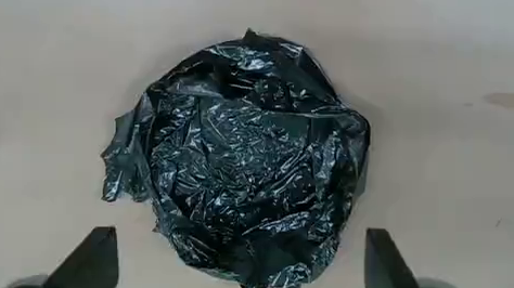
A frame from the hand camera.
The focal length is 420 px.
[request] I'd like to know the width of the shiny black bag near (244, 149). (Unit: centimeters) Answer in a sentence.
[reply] The breadth of the shiny black bag near (244, 149) is about 34.0 centimeters.
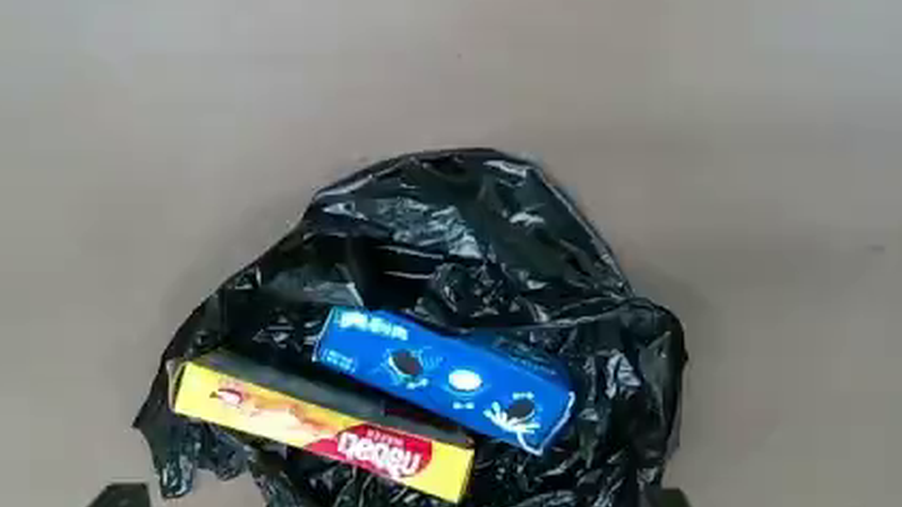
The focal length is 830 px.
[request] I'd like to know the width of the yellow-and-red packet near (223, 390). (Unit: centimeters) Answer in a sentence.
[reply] The breadth of the yellow-and-red packet near (223, 390) is about 4.6 centimeters.
